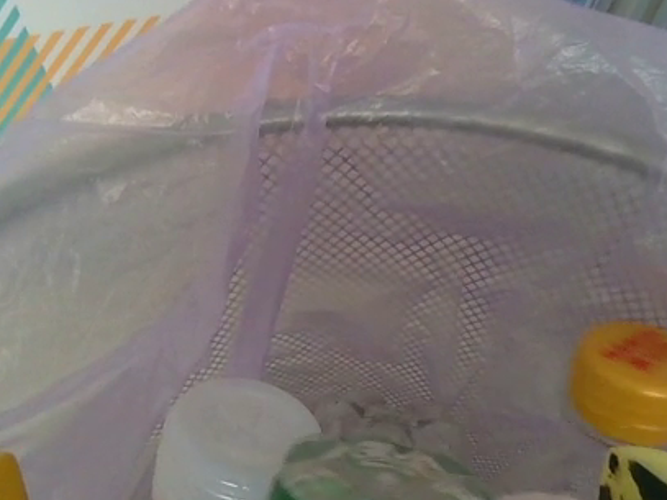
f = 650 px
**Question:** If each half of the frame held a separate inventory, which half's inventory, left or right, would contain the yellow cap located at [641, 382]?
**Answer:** Right

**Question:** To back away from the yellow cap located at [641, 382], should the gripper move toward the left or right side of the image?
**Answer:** Left

